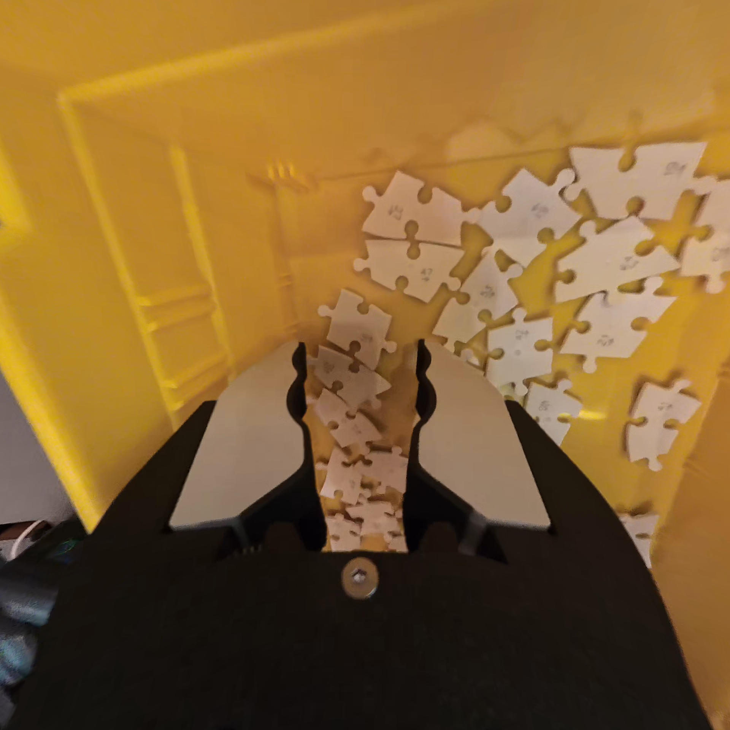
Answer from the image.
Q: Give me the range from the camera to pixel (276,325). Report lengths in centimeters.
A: Roughly 13.6 cm from the viewpoint.
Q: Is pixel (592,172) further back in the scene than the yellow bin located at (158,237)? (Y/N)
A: Y
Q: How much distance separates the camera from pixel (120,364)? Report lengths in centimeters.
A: Roughly 7.4 cm from the viewpoint.
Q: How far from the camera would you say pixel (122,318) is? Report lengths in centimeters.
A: I'd estimate 7.4 cm.
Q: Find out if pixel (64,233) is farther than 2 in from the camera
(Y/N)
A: Y
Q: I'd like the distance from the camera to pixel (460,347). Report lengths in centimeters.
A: I'd say 14.1 cm.
